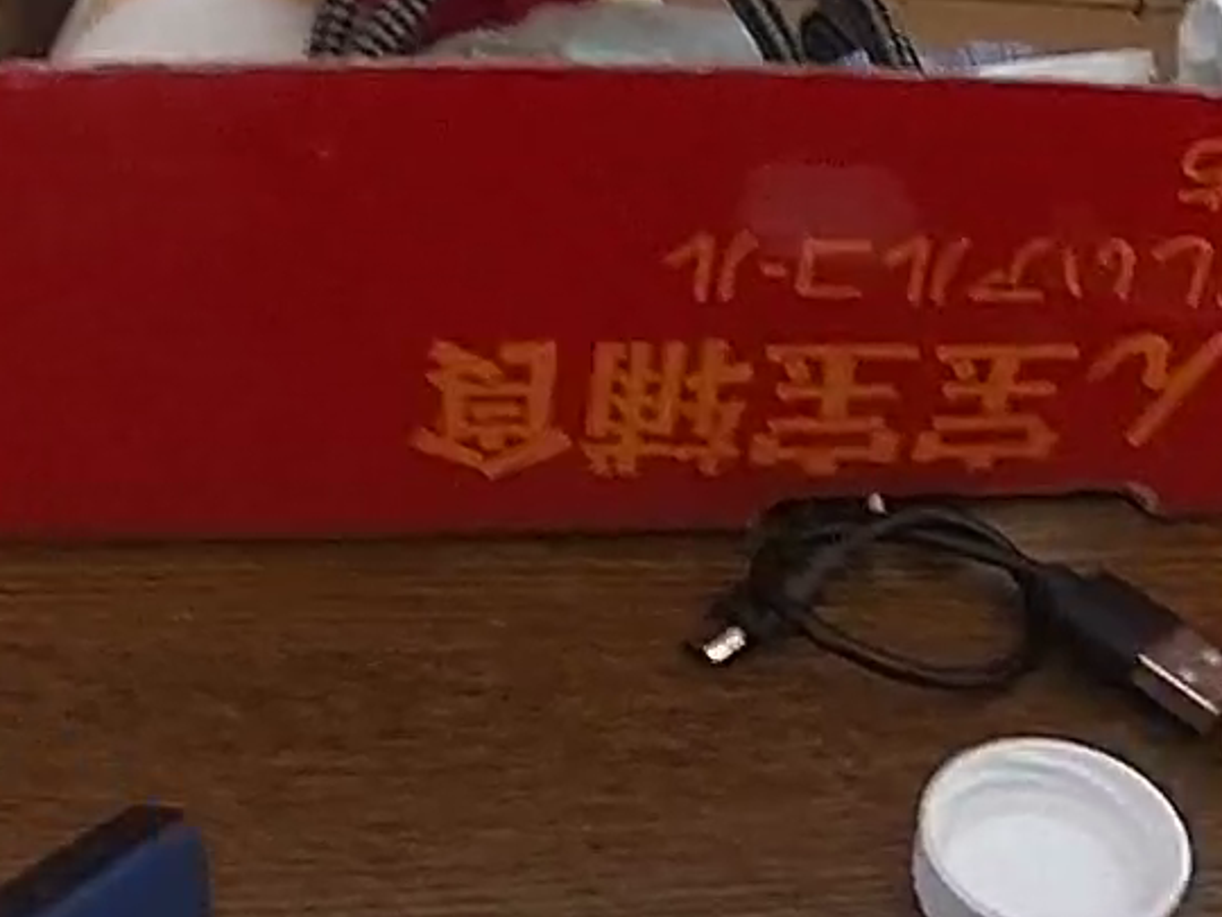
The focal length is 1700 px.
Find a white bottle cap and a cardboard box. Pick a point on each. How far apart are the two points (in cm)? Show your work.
White bottle cap: at (1046, 845), depth ~ 17.8 cm
Cardboard box: at (39, 293), depth ~ 19.1 cm
Offset in the image plane ~ 13.3 cm
Depth offset = 19.1 - 17.8 = 1.3 cm
Total distance = sqrt(offset in the image plane**2 + depth offset**2) = sqrt(13.3**2 + 1.3**2) = 13.4 cm
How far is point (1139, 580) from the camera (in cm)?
23.3
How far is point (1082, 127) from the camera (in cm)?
20.0
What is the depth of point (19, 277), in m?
0.19
